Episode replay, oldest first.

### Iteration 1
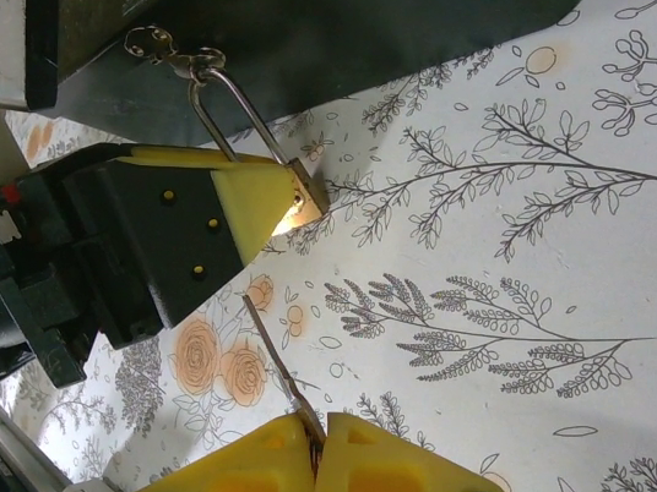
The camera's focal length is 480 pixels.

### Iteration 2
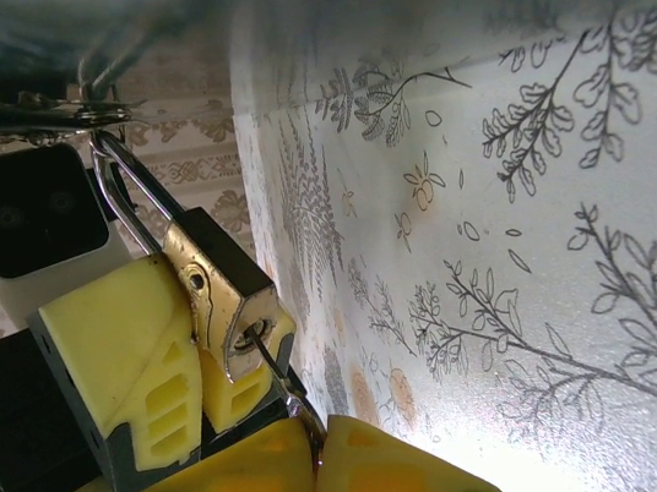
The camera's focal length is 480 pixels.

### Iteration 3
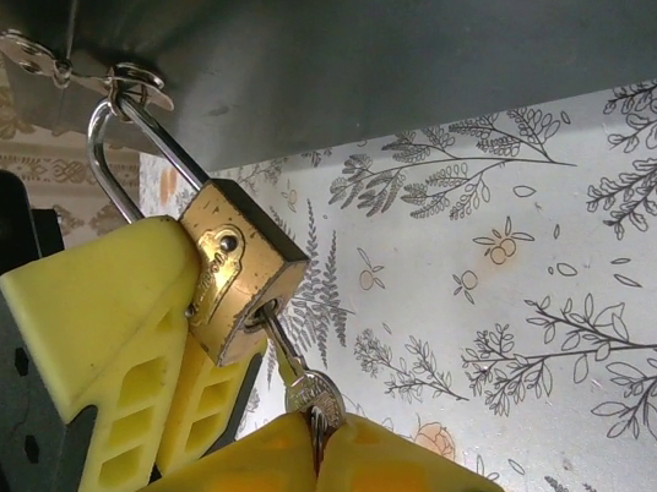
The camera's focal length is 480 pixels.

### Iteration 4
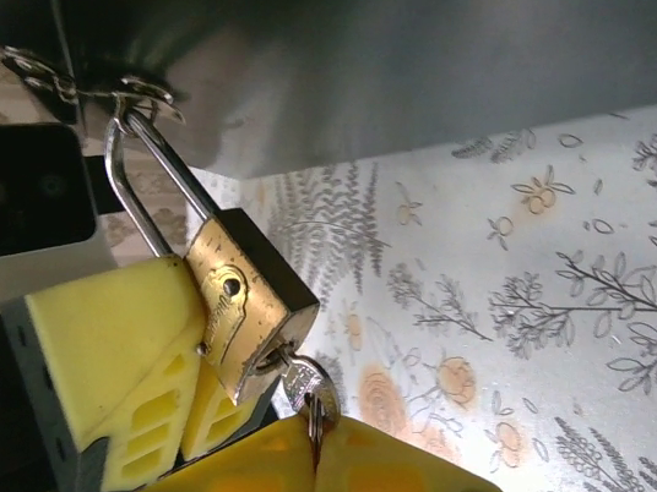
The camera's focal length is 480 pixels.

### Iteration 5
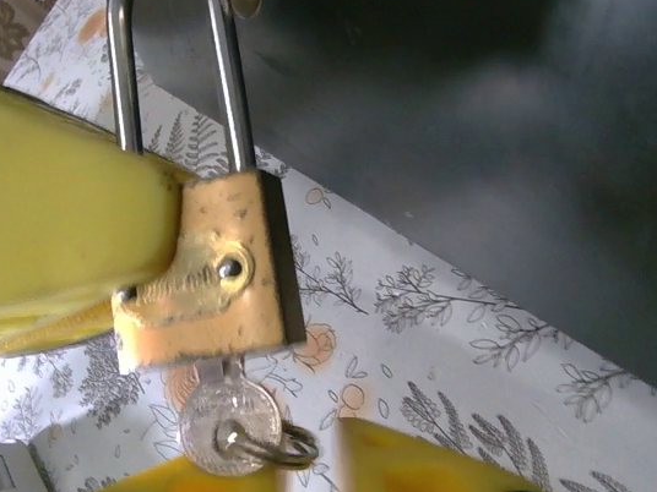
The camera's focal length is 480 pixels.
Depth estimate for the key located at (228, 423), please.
6.9 cm from the camera.
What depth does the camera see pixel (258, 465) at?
Approximately 6.9 cm.
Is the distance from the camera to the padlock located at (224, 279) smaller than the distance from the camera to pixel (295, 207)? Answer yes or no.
Yes
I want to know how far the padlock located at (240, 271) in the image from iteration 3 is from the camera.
About 9.0 cm.
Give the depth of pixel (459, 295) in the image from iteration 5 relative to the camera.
Estimated at 15.8 cm.
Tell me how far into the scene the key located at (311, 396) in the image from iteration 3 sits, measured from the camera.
Roughly 8.9 cm from the viewpoint.
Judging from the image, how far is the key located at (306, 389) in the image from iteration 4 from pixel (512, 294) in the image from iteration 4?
8.1 cm or so.
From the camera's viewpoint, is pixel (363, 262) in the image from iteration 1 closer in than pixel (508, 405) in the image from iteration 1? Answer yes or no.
No
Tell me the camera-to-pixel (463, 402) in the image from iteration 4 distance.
Close to 16.4 cm.
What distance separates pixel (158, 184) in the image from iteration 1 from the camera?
14.9 cm.
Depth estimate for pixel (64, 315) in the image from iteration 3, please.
Somewhere near 8.8 cm.
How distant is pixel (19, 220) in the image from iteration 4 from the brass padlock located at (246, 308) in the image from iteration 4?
Estimated: 10.9 cm.
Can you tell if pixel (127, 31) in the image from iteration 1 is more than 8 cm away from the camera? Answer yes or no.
Yes
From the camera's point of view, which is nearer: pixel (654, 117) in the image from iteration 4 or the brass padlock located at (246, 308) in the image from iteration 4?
The brass padlock located at (246, 308) in the image from iteration 4 sits closer.
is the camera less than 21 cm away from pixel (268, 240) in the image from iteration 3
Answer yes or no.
Yes
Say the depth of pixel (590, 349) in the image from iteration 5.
Depth: 13.0 cm.
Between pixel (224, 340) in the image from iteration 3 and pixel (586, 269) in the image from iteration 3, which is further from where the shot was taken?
That would be pixel (586, 269) in the image from iteration 3.
